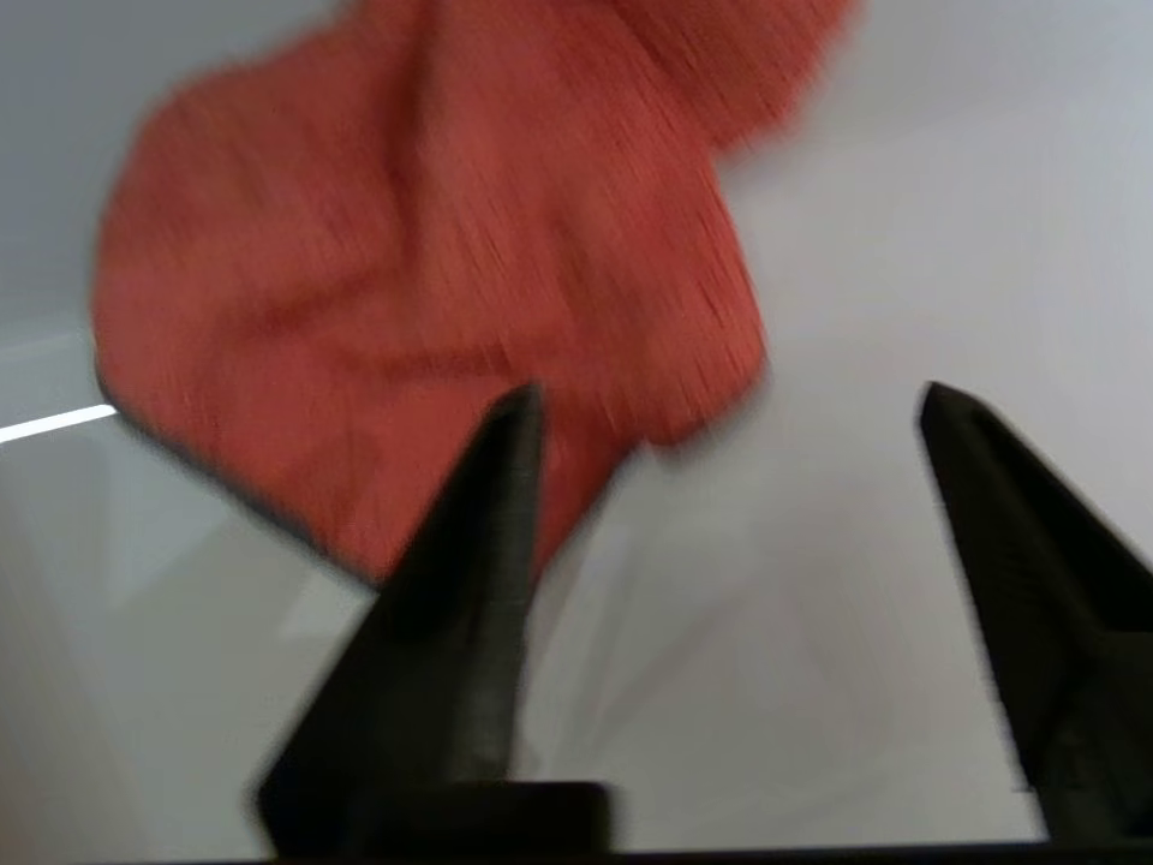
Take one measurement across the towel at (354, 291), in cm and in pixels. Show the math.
True size ≈ 13.4 cm
Edges: (93, 291), (752, 291)
Size in the image = 752 − 93 = 659 px
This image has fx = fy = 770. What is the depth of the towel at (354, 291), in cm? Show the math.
Depth = focal length × true size / size in the image = 770 × 13.4 / 659 = 15.7 cm
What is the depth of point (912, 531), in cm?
22.4
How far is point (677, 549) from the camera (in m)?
0.20
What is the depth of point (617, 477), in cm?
19.7
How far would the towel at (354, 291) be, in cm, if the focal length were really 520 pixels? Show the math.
Depth = focal length × true size / size in the image = 520 × 13.4 / 659 = 10.6 cm
